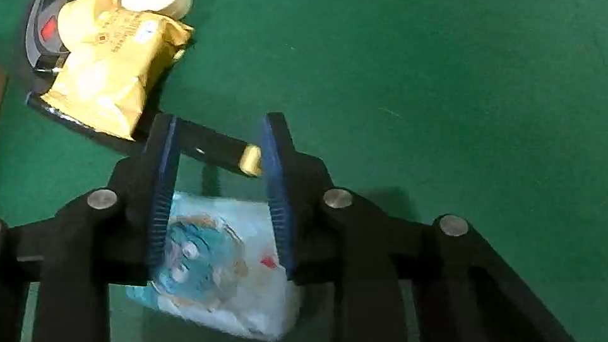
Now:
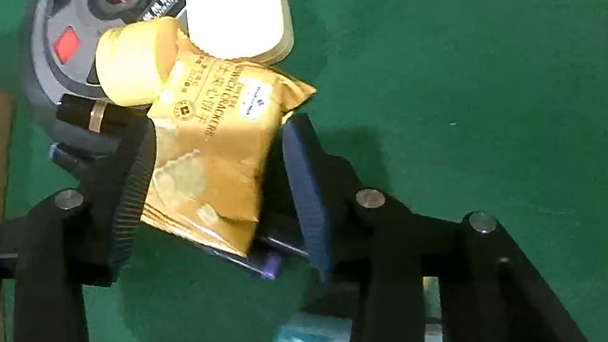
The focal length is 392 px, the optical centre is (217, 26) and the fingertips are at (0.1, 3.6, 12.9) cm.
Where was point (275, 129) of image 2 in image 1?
[158, 50]
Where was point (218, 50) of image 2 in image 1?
[137, 10]
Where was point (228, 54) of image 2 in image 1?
[141, 10]
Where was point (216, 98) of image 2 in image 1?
[123, 30]
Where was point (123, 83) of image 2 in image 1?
[74, 35]
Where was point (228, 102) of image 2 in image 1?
[130, 32]
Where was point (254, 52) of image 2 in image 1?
[158, 8]
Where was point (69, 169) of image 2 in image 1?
[37, 109]
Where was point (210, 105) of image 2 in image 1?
[118, 34]
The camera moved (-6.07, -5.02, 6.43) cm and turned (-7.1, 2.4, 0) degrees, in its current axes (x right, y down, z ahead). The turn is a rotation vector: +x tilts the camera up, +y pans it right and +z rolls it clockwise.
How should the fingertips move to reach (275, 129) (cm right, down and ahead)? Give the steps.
Same point in image 1: (158, 50)
Lens distortion: small
Corrected for the turn = (158, 50) rotated by (7.1, -2.4, 0) degrees = (141, 1)
Disparity in x = 141 − 275 = -134 px
Pixels from centre = 141 − 217 = -76 px
Depth = (focal length × move right − pixels from centre × move ahead) ÷ disparity = (392 × (-6.07) − (-76) × 6.43) ÷ (-134) = (-2379.44 − (-488.68)) ÷ (-134) = -1890.76 ÷ (-134) = 14.1 cm
Right of the camera = (x − centre x) × depth ÷ focal length = (275 − 217) × 14.1 ÷ 392 = 2.1 cm
Down from the camera = (y − centre y) × depth ÷ focal length = (129 − 26) × 14.1 ÷ 392 = 3.7 cm
Offset = (right, down, depth) − fingertips = (2.1, 3.7, 14.1) − (0.1, 3.6, 12.9) = (2.0, 0.1, 1.2) cm
If I closed now, would that point be between the fingertips? maybe
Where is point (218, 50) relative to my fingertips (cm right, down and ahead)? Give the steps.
Same point in image 1: (137, 10)
Lens distortion: small
Corrected for the turn = (137, 10) rotated by (7.1, -2.4, 0) degrees = (119, -40)
Disparity in x = 119 − 218 = -99 px
Pixels from centre = 119 − 217 = -98 px
Depth = (focal length × move right − pixels from centre × move ahead) ÷ disparity = (392 × (-6.07) − (-98) × 6.43) ÷ (-99) = (-2379.44 − (-630.14)) ÷ (-99) = -1749.3 ÷ (-99) = 17.7 cm
Right of the camera = (x − centre x) × depth ÷ focal length = (218 − 217) × 17.7 ÷ 392 = 0.0 cm
Down from the camera = (y − centre y) × depth ÷ focal length = (50 − 26) × 17.7 ÷ 392 = 1.1 cm
Offset = (right, down, depth) − fingertips = (0.0, 1.1, 17.7) − (0.1, 3.6, 12.9) = (-0.1, -2.5, 4.8) cm
If I closed now, would that point be between the fingertips? no
